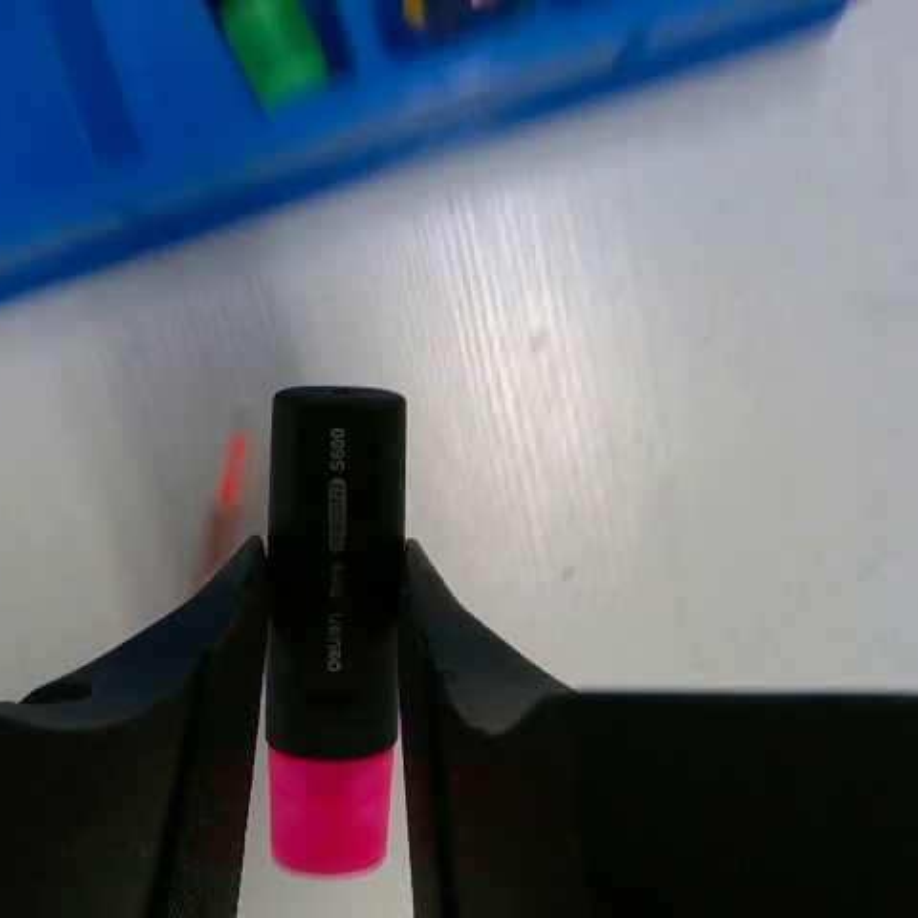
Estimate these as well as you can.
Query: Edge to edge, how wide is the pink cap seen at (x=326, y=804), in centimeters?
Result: 2.4 centimeters
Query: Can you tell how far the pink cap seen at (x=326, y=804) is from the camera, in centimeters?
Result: 14.7 centimeters
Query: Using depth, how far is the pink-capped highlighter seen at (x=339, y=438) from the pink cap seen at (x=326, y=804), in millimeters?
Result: 73 millimeters
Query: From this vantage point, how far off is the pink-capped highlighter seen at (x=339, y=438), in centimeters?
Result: 13.3 centimeters
